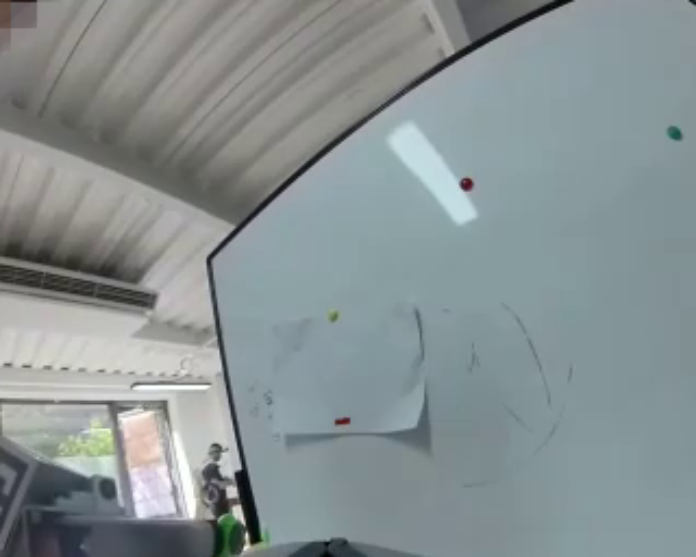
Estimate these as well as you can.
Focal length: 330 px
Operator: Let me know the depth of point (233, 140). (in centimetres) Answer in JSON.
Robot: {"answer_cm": 201.5}
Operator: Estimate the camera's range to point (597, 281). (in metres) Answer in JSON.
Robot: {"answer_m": 0.385}
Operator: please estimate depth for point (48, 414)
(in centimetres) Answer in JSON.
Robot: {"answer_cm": 319.7}
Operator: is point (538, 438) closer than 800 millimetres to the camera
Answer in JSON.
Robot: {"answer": true}
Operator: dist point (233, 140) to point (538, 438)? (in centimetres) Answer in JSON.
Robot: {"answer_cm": 217.6}
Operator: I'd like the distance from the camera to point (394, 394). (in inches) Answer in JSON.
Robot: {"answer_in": 19.4}
